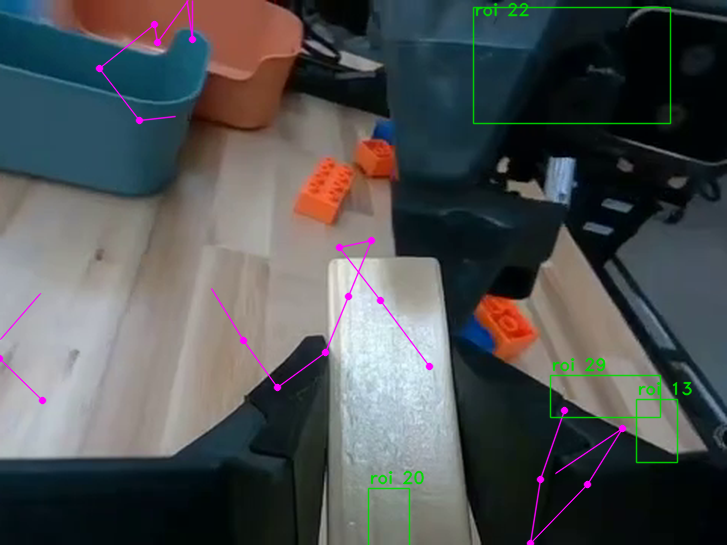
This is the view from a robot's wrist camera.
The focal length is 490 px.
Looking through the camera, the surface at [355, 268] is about 0.106 m away.
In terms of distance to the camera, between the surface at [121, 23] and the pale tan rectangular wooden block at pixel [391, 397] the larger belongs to the surface at [121, 23].
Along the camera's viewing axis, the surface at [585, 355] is 0.390 m out.
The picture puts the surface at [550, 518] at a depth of 0.061 m.
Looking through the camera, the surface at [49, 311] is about 0.247 m away.
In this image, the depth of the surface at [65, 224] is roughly 0.293 m.
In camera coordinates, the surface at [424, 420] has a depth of 0.090 m.
